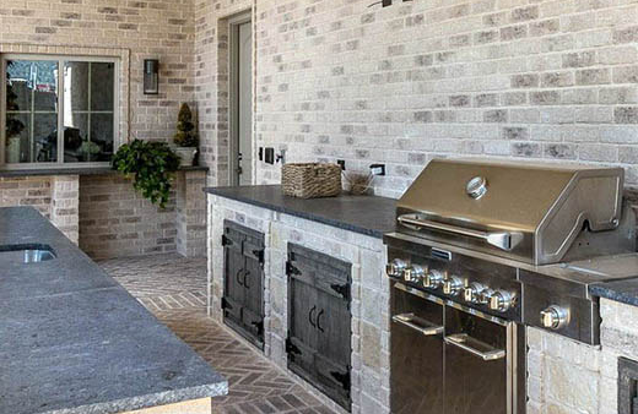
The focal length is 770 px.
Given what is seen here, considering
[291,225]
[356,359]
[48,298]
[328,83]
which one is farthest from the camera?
[328,83]

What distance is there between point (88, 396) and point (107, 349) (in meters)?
0.28

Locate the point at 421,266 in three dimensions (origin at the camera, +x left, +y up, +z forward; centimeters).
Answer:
(-41, -24, 303)

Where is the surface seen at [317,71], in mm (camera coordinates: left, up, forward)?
(10, 1005, 5728)

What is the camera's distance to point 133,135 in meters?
8.44

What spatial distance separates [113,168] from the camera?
26.8 feet

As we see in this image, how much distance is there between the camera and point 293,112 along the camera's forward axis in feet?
20.2

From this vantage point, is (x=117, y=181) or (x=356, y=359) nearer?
(x=356, y=359)

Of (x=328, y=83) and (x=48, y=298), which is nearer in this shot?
(x=48, y=298)

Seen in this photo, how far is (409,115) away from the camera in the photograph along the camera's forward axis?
4.58m

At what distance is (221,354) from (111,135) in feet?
13.8

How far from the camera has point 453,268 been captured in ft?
9.30

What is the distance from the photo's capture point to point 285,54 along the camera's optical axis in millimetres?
6259

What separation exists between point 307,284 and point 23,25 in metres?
5.17

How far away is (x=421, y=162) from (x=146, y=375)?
3.10m

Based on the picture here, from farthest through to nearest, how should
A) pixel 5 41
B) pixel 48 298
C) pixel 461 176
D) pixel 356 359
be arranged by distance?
pixel 5 41 > pixel 356 359 > pixel 461 176 > pixel 48 298

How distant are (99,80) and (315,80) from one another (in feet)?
11.6

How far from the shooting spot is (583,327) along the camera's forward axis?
2.28 m

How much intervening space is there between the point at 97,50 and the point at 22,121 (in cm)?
105

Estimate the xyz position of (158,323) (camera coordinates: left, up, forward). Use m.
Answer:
(0.39, -0.29, 1.93)

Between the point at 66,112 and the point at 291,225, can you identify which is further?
the point at 66,112

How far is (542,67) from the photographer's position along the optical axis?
11.5ft

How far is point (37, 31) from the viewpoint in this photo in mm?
7965
